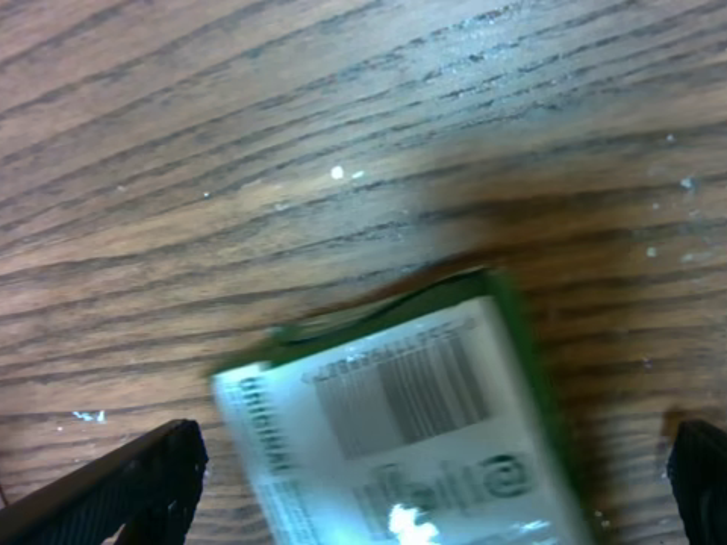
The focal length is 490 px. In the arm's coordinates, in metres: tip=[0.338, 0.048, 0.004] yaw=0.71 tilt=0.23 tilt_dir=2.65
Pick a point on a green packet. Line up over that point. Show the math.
Green packet: pixel (403, 409)
Spot straight below the gripper: (429, 450)
Offset right in the image ~ -0.004 m
Offset up in the image ~ 0.011 m
Image right, in the arm's axes = (cos(yaw), sin(yaw)) = (cos(0.71), sin(0.71)) = (0.758, 0.652)
Image up, in the arm's axes = (-sin(yaw), cos(yaw)) = (-0.652, 0.758)
Move = offset right * image right + offset up * image up = -0.004 * (0.758, 0.652) + 0.011 * (-0.652, 0.758) = (-0.010, 0.006) m
Target = tip + move = (0.338, 0.048) + (-0.010, 0.006) = (0.328, 0.054) m
Length of the move = sqrt((-0.010)**2 + 0.006**2) = 0.012 m
Lined up before the move (within 0.02 m)? 0.012 < 0.02, so yes
